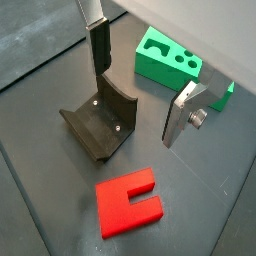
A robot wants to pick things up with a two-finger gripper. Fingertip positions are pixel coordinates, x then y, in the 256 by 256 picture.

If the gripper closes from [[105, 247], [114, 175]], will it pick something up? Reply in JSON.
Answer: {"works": true}

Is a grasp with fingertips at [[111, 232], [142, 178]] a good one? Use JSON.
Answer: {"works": false, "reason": "too_narrow"}

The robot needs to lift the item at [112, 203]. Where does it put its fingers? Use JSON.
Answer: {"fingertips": [[122, 172], [135, 239]]}

